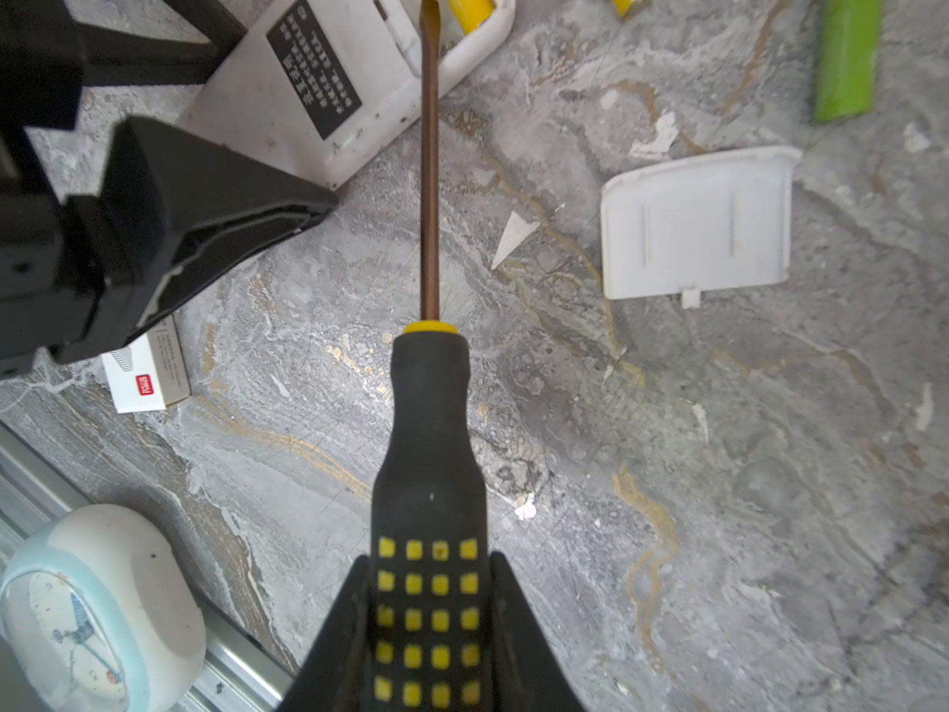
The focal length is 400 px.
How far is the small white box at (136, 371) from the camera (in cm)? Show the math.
Real span ≈ 3.4 cm
Opposite edges: (107, 381), (183, 357)
Span in the image = √((183 − 107)² + (381 − 357)²) = 80 px
Depth = focal length × real span / span in the image = 400 × 3.4 / 80 = 17.0 cm
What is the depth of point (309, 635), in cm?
19.3
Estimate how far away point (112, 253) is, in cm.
8.2
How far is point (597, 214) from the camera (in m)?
0.127
